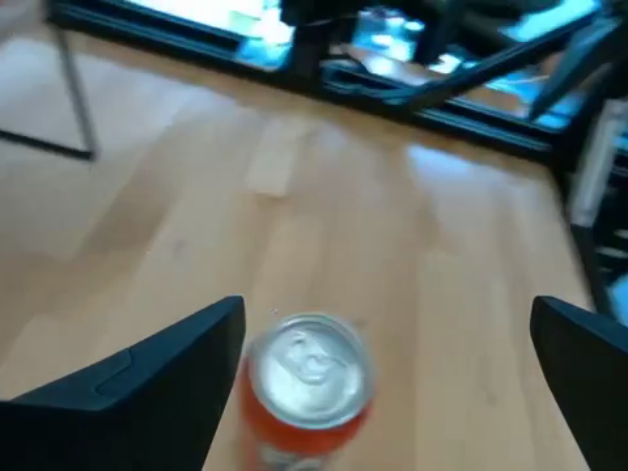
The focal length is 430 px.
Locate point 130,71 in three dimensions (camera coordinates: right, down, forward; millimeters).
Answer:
(-213, -191, 507)

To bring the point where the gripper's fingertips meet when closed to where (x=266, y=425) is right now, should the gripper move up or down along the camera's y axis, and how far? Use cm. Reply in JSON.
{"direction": "down", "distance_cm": 6.3}

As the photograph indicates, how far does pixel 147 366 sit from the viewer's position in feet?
0.23

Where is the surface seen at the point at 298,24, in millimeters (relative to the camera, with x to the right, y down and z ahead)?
(-16, -242, 489)

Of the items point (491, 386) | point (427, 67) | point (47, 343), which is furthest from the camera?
point (427, 67)

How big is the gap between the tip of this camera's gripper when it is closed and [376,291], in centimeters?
26.8

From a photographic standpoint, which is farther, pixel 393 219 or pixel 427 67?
pixel 427 67

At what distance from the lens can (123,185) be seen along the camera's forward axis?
0.40 m

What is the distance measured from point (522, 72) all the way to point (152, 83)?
43.1 cm

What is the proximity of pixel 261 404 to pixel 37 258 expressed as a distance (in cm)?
24.7

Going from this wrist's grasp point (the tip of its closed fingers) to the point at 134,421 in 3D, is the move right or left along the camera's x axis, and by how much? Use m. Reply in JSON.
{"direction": "left", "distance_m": 0.045}

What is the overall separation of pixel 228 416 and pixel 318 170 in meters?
0.27

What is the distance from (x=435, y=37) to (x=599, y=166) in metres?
0.36

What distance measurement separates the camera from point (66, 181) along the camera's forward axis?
0.39 m

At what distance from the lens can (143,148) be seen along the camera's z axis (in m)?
0.43

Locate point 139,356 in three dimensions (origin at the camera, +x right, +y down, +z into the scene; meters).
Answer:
(-0.030, 0.021, 0.075)

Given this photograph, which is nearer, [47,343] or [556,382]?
[556,382]

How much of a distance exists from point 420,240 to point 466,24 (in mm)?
450

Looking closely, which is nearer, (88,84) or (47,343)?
(47,343)

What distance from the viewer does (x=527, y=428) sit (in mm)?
315

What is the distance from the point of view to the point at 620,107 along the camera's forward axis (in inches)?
18.77

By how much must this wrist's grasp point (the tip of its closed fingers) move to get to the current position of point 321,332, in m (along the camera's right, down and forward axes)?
(-0.014, 0.027, 0.096)

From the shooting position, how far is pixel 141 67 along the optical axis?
20.38 inches

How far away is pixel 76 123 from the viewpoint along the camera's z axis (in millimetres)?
437

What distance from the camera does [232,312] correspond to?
10.0 cm

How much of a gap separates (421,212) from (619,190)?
0.33m

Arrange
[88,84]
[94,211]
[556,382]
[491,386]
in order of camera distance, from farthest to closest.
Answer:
[88,84], [94,211], [491,386], [556,382]
